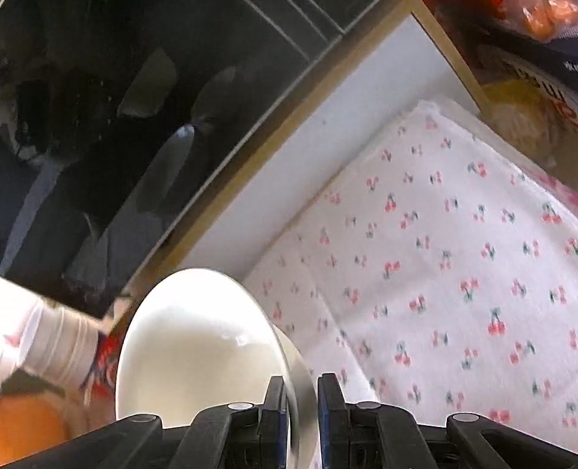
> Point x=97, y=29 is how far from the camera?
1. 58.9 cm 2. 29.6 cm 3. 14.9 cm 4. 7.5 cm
2.
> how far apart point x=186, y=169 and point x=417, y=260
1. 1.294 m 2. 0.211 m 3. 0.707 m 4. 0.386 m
2.
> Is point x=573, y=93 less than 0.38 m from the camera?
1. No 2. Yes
1.
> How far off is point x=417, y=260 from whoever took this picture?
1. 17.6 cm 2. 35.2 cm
2.
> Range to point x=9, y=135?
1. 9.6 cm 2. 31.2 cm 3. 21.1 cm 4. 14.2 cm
2.
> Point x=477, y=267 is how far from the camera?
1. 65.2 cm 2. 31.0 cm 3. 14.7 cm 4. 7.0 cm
2.
